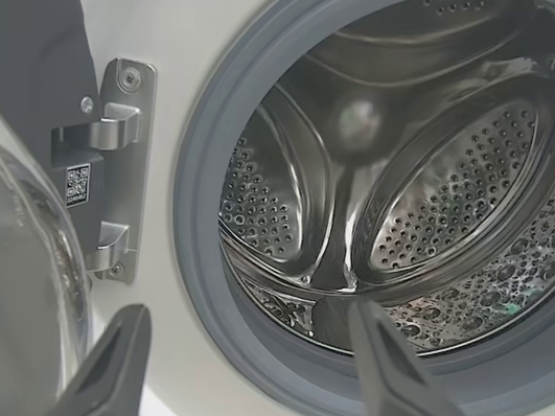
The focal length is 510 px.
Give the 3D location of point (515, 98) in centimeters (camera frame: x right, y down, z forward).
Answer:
(23.2, -10.6, 51.7)

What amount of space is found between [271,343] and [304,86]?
0.900ft

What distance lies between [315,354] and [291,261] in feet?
0.75

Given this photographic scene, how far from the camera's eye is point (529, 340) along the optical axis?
0.36 m

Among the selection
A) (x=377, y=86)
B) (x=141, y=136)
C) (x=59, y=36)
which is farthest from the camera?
(x=377, y=86)

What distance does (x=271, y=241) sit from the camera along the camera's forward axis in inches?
23.41

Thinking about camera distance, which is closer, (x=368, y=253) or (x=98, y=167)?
(x=98, y=167)

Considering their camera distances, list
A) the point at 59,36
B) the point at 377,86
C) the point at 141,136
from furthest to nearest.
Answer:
the point at 377,86 → the point at 141,136 → the point at 59,36

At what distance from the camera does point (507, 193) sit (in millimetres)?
550

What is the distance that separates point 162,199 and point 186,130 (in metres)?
0.04

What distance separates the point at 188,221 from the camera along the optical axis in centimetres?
27.5

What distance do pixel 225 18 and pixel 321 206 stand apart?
14.18 inches

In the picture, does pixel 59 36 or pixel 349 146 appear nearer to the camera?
pixel 59 36

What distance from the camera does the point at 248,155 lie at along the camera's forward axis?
56.4cm

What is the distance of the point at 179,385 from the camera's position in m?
0.32

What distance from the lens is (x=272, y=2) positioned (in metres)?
0.23

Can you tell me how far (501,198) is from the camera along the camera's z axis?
55.1cm

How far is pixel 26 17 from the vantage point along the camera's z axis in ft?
0.52

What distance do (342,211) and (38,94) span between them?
0.42 meters

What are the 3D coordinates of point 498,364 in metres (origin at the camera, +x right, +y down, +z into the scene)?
(0.152, 0.108, 0.361)

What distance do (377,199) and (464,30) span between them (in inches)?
7.16

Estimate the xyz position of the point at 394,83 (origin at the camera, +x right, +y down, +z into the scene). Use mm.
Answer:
(113, -121, 508)

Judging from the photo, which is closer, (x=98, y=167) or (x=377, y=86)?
(x=98, y=167)
